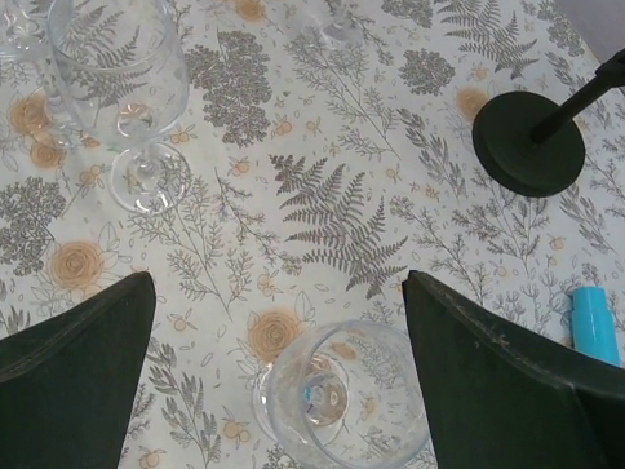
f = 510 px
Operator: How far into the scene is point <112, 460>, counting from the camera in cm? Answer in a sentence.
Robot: Seen from the camera, point <112, 460> lies at a depth of 11.5 cm.
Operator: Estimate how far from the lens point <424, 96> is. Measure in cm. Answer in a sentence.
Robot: Seen from the camera, point <424, 96> lies at a depth of 52.2 cm.
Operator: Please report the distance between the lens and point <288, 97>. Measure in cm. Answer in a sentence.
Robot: Looking through the camera, point <288, 97> is about 49.0 cm away.
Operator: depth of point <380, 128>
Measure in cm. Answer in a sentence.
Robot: The distance between the camera and point <380, 128> comes out to 49.9 cm.
